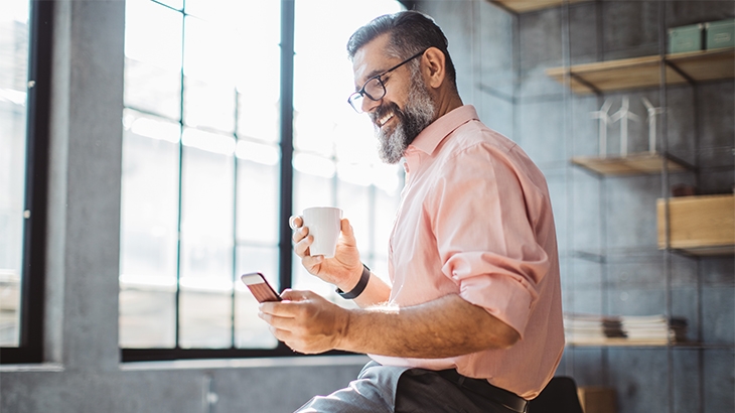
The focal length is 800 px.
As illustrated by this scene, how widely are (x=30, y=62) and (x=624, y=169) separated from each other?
3055 millimetres

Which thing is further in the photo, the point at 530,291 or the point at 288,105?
the point at 288,105

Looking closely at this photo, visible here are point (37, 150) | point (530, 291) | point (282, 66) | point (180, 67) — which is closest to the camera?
point (530, 291)

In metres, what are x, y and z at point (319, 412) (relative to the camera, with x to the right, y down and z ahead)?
(-0.09, 0.39, 1.52)

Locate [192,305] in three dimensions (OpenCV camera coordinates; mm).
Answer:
(-1005, 571, 4590)

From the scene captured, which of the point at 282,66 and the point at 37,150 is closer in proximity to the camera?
the point at 37,150

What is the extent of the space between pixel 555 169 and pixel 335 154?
1.32 m

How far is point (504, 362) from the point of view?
4.82 ft

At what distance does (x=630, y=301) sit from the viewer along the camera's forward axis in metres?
4.43

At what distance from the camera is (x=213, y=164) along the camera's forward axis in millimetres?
4125

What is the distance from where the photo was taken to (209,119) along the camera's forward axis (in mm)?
3848

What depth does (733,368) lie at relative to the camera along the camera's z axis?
4.11 metres

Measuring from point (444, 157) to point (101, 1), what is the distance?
1.87m

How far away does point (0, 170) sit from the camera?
2762mm

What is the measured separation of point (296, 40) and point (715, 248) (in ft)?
7.80

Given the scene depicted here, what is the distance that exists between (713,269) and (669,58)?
1134mm

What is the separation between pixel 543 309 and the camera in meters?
1.53

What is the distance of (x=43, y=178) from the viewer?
9.20 ft

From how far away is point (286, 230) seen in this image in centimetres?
410

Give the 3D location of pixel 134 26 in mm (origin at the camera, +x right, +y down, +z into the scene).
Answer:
(-964, -743, 3299)

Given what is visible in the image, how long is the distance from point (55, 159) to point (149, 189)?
11.8ft

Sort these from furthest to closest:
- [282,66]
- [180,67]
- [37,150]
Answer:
[282,66] → [180,67] → [37,150]

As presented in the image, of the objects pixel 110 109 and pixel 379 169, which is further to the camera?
pixel 379 169
